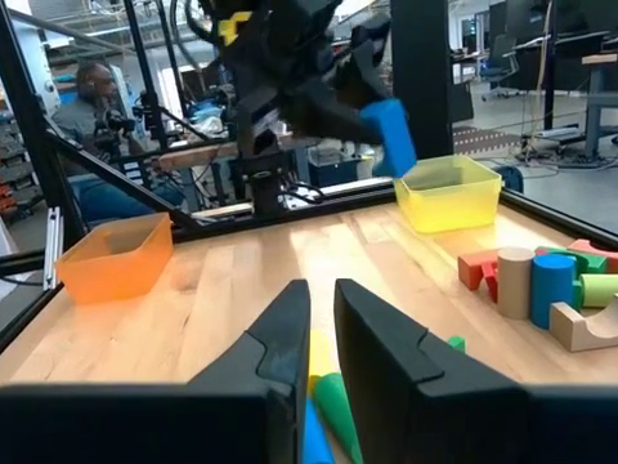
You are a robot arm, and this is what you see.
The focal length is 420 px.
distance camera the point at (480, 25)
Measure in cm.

Around 413.0 cm.

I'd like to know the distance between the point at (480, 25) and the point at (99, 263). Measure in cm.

Around 453.2 cm.

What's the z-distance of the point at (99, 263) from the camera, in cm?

Around 54.3 cm.

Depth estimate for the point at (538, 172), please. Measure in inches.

Around 140.5 in.

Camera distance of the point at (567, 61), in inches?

Around 139.1 in.

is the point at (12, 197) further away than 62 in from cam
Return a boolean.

True

